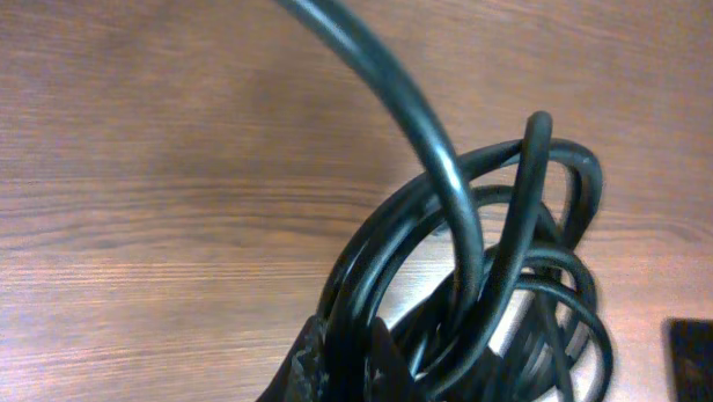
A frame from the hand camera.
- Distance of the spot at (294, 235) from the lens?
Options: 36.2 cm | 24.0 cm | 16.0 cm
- 24.0 cm
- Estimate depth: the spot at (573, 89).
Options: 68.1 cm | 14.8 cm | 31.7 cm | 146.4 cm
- 31.7 cm
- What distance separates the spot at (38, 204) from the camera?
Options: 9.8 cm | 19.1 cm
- 19.1 cm
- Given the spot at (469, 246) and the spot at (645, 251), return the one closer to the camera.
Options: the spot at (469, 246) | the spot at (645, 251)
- the spot at (469, 246)
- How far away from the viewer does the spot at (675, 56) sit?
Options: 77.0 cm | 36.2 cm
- 36.2 cm
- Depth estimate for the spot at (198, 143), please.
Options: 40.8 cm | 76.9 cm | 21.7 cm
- 21.7 cm
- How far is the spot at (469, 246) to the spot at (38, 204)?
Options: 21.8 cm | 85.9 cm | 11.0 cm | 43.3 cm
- 21.8 cm
